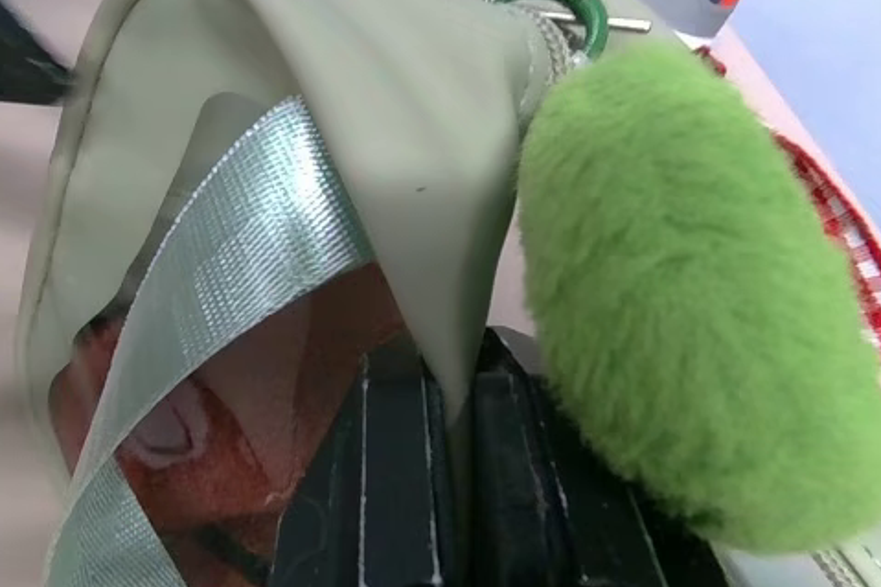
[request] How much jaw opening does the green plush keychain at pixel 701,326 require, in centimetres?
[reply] Around 2.7 cm.
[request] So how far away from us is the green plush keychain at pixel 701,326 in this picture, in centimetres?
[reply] Around 5.6 cm.
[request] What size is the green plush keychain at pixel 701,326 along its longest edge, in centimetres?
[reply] Around 4.8 cm.
